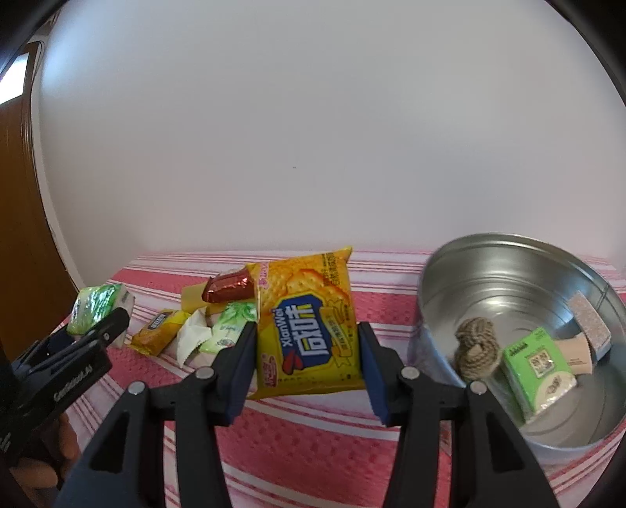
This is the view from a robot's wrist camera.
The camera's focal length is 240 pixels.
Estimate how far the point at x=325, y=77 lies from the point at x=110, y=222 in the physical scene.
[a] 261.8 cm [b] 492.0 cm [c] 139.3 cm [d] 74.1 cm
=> [d] 74.1 cm
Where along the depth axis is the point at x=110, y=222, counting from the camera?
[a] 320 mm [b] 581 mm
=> [b] 581 mm
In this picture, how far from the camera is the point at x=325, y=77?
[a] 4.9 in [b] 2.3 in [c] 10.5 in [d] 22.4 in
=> [c] 10.5 in
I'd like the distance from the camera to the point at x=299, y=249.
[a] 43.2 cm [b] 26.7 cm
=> [a] 43.2 cm
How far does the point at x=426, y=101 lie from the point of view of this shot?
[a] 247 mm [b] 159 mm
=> [a] 247 mm
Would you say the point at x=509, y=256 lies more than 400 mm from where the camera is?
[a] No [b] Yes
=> [a] No
